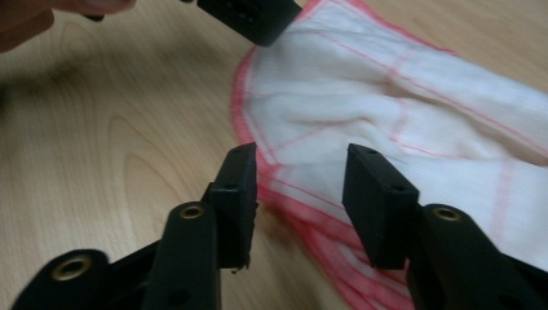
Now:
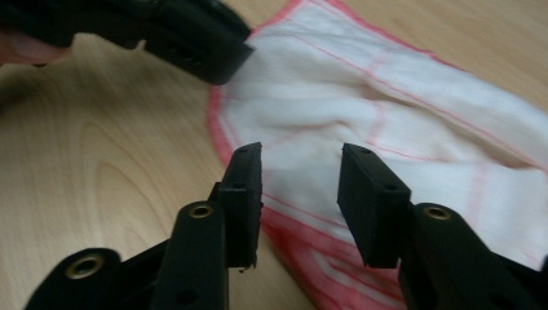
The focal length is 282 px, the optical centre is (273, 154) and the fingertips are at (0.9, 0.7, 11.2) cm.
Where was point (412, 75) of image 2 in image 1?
[437, 72]
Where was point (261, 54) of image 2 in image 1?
[286, 52]
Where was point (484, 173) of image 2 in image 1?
[510, 170]
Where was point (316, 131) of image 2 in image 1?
[339, 127]
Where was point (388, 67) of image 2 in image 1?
[412, 65]
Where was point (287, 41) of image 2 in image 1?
[312, 39]
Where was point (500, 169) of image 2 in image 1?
[528, 167]
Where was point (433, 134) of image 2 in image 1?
[457, 132]
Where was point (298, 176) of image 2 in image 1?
[322, 170]
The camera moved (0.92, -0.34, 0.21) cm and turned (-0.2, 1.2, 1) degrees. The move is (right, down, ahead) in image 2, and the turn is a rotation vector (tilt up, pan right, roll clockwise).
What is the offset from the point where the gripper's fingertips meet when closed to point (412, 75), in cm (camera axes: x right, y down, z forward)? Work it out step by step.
In image 1: (437, 72)
Lens distortion: small
Corrected for the turn = (437, 72) rotated by (0.2, -1.2, -1) degrees = (428, 69)
Disparity in x = 428 − 412 = 16 px
Pixels from centre = 428 − 273 = 155 px
Depth = (focal length × move right − pixels from centre × move ahead) ÷ disparity = (282 × 0.92 − 155 × 0.21) ÷ 16 = (259.44 − 32.55) ÷ 16 = 226.89 ÷ 16 = 14.2 cm
Right of the camera = (x − centre x) × depth ÷ focal length = (412 − 273) × 14.2 ÷ 282 = 7.0 cm
Down from the camera = (y − centre y) × depth ÷ focal length = (75 − 154) × 14.2 ÷ 282 = -4.0 cm
From the fingertips = (right, down, depth) − fingertips = (7.0, -4.0, 14.2) − (0.9, 0.7, 11.2) = (6.1, -4.7, 3.0) cm
Between the fingers? no
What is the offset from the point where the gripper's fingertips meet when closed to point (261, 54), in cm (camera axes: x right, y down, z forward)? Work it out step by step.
In image 1: (286, 52)
Lens distortion: small
Corrected for the turn = (286, 52) rotated by (0.2, -1.2, -1) degrees = (278, 51)
Disparity in x = 278 − 261 = 17 px
Pixels from centre = 278 − 273 = 5 px
Depth = (focal length × move right − pixels from centre × move ahead) ÷ disparity = (282 × 0.92 − 5 × 0.21) ÷ 17 = (259.44 − 1.05) ÷ 17 = 258.39 ÷ 17 = 15.2 cm
Right of the camera = (x − centre x) × depth ÷ focal length = (261 − 273) × 15.2 ÷ 282 = -0.6 cm
Down from the camera = (y − centre y) × depth ÷ focal length = (54 − 154) × 15.2 ÷ 282 = -5.4 cm
From the fingertips = (right, down, depth) − fingertips = (-0.6, -5.4, 15.2) − (0.9, 0.7, 11.2) = (-1.5, -6.1, 4.0) cm
Between the fingers? no
